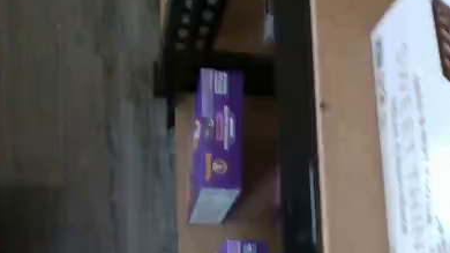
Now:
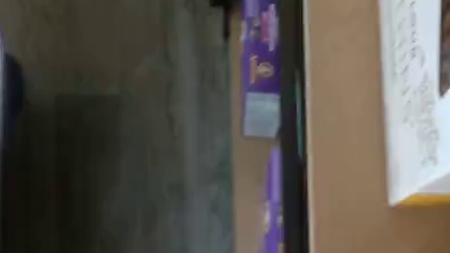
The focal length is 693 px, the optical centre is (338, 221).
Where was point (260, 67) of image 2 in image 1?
[214, 164]
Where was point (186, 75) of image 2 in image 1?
[129, 163]
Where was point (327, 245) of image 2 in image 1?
out of view
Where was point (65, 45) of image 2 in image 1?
[6, 134]
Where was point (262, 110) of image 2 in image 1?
[212, 202]
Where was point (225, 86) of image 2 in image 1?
[168, 173]
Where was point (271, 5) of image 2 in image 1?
[225, 106]
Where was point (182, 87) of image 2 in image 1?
[125, 175]
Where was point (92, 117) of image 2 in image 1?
[33, 205]
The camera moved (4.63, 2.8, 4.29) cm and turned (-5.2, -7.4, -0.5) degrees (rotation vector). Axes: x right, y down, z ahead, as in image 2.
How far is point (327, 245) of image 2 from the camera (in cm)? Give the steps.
Match in image 1: out of view, so can't triangulate
Estimated depth ≈ 25.2 cm
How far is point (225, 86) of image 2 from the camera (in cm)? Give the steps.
Match in image 1: (168, 173)
Lens distortion: small
Corrected for the turn = (168, 173) rotated by (5.2, 7.4, 0.5) degrees = (260, 110)
Disparity in x = 260 - 225 = 35 px
Pixels from centre = 260 - 338 = -78 px
Depth = (focal length · move right - pixels from centre · move ahead) / disparity = (693 · 4.63 - (-78) · 4.29) / 35 = (3208.59 - (-334.62)) / 35 = 3543.21 / 35 = 101.2 cm
